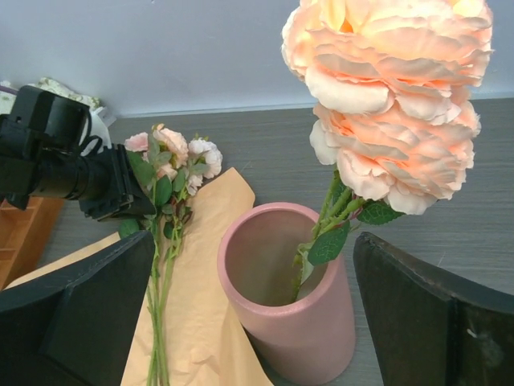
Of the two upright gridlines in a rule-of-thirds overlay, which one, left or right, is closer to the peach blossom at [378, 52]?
right
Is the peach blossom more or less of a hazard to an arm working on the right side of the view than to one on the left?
more
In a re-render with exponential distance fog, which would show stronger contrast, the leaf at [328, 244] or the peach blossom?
the peach blossom
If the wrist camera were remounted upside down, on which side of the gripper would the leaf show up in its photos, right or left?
left
